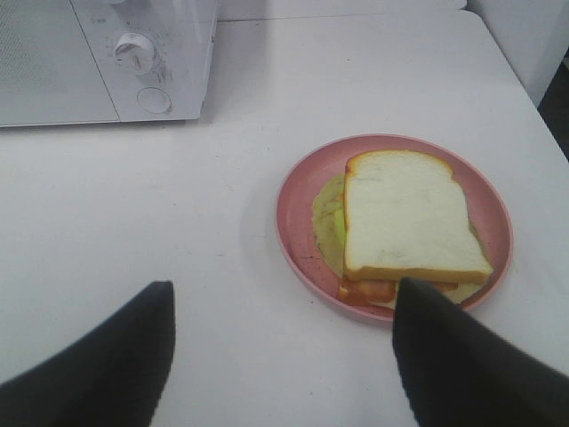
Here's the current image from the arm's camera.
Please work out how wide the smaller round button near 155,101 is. Best guess: 36mm.
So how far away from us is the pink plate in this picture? Approximately 454mm.
